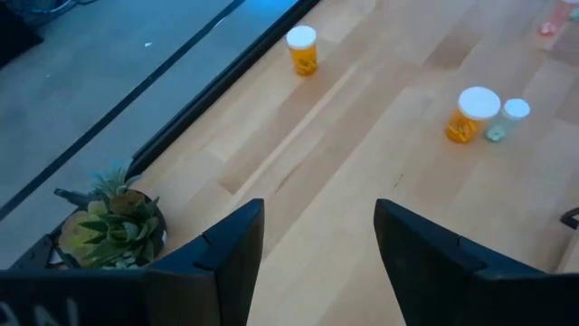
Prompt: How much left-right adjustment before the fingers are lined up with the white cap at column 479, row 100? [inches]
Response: Right by 8.4 in.

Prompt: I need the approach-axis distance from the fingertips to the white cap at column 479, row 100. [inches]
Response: Around 10.1 in.

